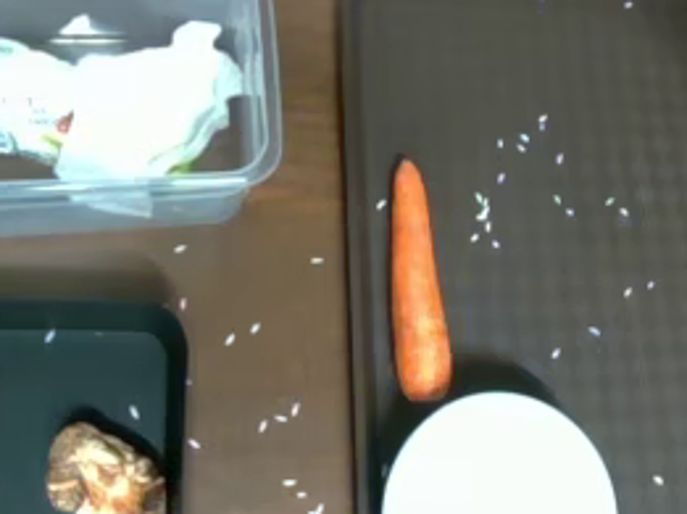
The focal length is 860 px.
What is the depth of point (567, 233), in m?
0.521
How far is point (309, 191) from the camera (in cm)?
49.6
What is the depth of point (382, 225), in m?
0.495
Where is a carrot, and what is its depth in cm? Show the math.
Pixel: (419, 309)
Edge pixels: (409, 161), (426, 398)
Apparent size = √((426 − 409)² + (398 − 161)²) = 238 px
Actual size ≈ 13.4 cm
Depth = focal length × actual size ÷ apparent size = 860 × 13.4 ÷ 238 = 48.4 cm
